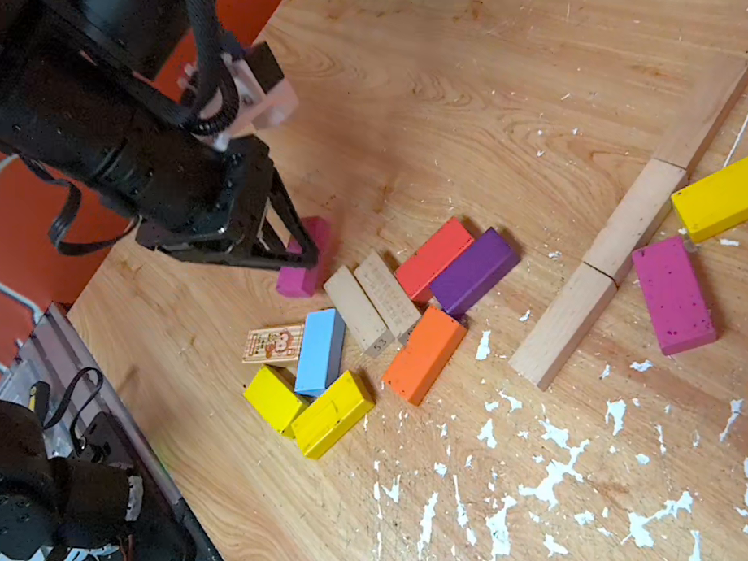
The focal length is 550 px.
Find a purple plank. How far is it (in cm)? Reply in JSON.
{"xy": [473, 272], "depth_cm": 37.4}
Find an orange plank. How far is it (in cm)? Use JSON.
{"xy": [424, 354], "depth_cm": 37.0}
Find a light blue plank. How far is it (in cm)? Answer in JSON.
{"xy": [319, 354], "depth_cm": 41.0}
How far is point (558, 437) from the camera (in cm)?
32.4
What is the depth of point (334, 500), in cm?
38.0
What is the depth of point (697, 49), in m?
0.370
